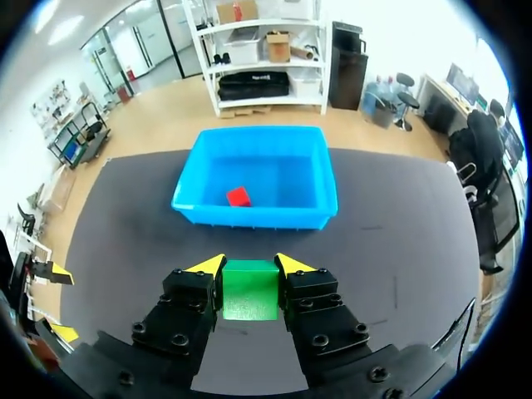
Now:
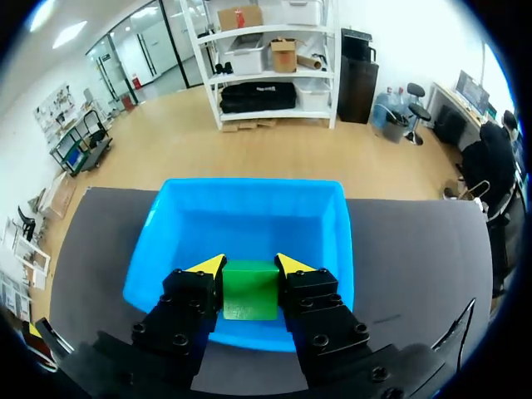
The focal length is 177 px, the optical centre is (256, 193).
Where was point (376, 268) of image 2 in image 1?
[355, 192]
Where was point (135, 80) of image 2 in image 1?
[130, 72]
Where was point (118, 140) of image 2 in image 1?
[116, 130]
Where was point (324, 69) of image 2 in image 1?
[316, 59]
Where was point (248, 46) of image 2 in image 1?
[244, 38]
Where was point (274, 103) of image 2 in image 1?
[269, 91]
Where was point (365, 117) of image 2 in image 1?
[355, 104]
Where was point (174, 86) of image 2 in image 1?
[169, 77]
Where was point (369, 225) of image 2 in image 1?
[347, 165]
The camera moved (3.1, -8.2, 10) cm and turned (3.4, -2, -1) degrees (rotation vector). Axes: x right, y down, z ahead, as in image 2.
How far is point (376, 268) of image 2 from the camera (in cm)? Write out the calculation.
Match in image 1: (355, 192)
Lens distortion: too large to triangulate
Estimated depth ≈ 17.7 cm
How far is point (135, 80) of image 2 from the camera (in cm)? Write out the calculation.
Match in image 1: (130, 72)
Lens distortion: too large to triangulate
Estimated depth ≈ 252.0 cm
